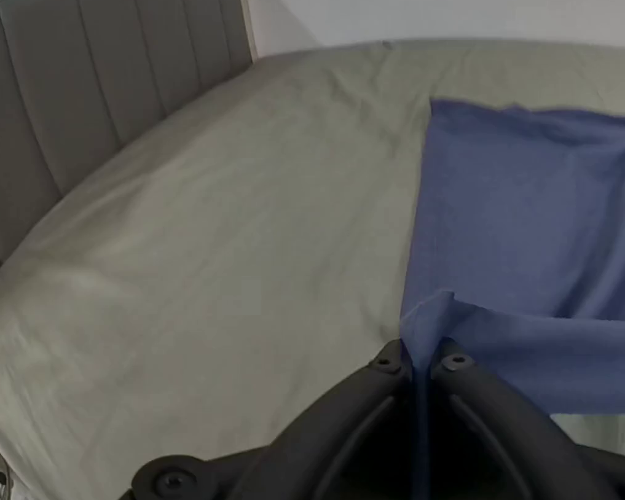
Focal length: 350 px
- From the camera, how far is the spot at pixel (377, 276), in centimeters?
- 24.2 centimetres
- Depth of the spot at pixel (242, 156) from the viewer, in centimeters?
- 44.9 centimetres
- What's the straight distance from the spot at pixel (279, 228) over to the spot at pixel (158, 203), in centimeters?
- 18.9 centimetres
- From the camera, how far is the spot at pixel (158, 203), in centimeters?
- 40.8 centimetres
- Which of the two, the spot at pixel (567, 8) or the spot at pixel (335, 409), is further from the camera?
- the spot at pixel (567, 8)
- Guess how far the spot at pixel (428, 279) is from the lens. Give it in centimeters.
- 22.5 centimetres
